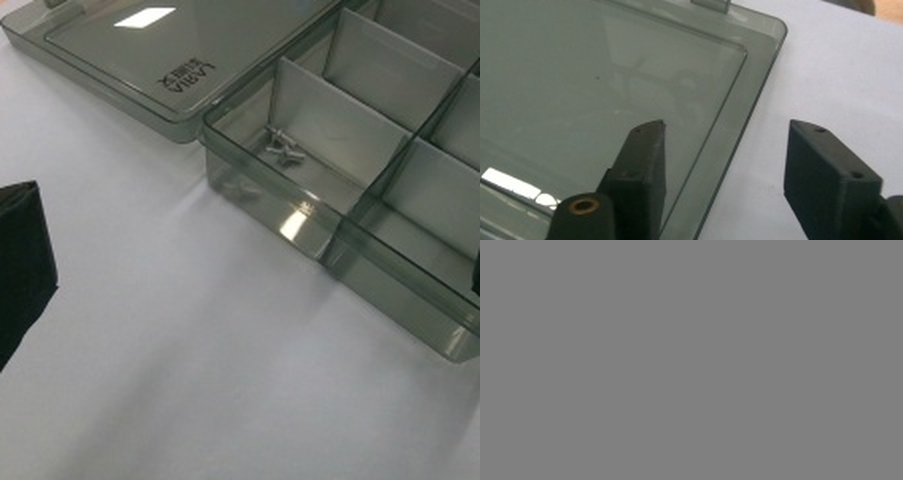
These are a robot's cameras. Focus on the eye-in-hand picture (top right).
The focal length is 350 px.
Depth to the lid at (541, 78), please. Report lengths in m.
0.176
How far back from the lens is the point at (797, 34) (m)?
0.174
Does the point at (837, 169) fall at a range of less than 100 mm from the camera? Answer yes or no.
yes
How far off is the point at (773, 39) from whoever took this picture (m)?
0.174
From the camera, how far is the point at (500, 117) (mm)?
170
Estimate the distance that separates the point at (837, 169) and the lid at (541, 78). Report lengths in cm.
15.1
